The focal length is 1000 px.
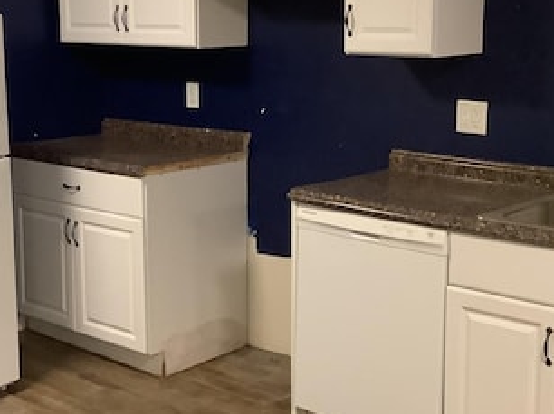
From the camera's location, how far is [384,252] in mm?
3169

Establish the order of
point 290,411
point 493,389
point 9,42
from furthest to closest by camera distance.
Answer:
point 9,42 → point 290,411 → point 493,389

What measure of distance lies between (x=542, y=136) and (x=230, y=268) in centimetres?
152

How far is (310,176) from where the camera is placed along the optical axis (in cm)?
412

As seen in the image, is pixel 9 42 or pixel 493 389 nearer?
pixel 493 389

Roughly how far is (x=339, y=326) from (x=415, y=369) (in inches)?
12.0

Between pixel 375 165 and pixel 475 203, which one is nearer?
pixel 475 203

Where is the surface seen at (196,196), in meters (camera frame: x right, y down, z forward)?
(-0.33, -0.05, 4.14)

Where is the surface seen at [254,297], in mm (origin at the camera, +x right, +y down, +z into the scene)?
(-101, 400, 4433)

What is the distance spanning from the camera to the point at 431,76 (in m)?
3.68

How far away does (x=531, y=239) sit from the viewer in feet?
9.32

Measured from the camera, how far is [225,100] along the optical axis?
14.4 feet

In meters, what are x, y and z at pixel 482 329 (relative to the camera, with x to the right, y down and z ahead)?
(0.60, 0.36, 3.00)

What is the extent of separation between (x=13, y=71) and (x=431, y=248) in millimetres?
2369

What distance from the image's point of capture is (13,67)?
4.54m

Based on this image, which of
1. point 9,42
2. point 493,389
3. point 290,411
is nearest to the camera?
point 493,389

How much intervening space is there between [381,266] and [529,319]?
506 millimetres

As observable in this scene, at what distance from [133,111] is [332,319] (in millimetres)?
1867

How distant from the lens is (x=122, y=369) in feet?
13.8

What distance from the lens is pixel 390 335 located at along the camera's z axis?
3.21 meters

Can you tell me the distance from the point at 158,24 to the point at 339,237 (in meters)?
1.40

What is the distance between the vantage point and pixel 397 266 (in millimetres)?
3147

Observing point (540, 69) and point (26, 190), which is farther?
point (26, 190)
